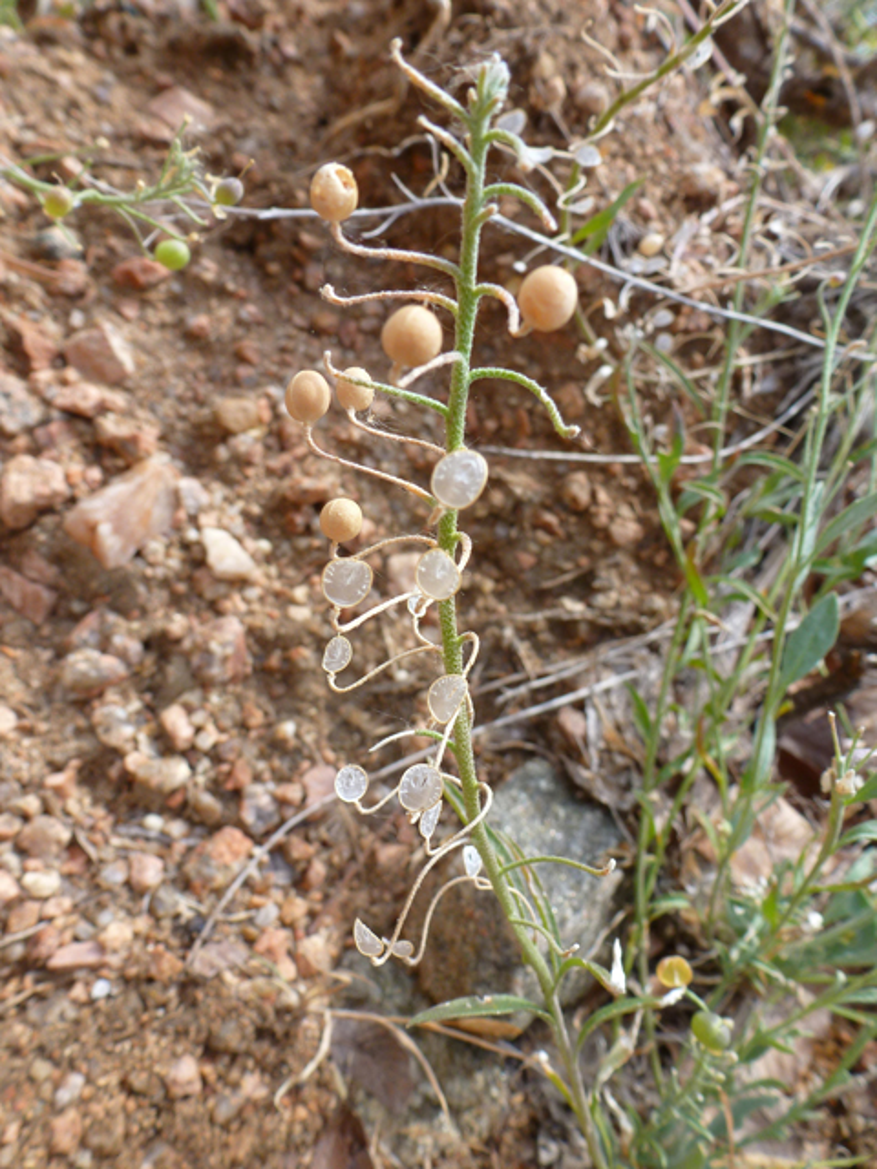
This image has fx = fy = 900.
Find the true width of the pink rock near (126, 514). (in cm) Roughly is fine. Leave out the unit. 2
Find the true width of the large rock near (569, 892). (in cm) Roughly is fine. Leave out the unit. 6
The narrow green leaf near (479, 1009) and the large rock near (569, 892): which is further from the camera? large rock
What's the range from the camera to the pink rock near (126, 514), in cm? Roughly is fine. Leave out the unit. 28
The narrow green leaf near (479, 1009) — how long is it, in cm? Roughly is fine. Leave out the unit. 3
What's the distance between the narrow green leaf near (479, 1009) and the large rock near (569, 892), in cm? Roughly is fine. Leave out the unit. 8
